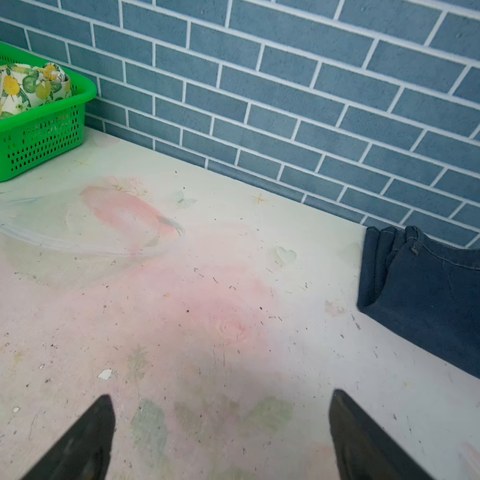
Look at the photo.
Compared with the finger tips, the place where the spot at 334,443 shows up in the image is lower.
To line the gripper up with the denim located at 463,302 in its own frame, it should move 13.6in to the right and 5.7in down.
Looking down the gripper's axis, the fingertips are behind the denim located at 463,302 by 9.6in.
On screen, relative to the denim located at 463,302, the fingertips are lower.
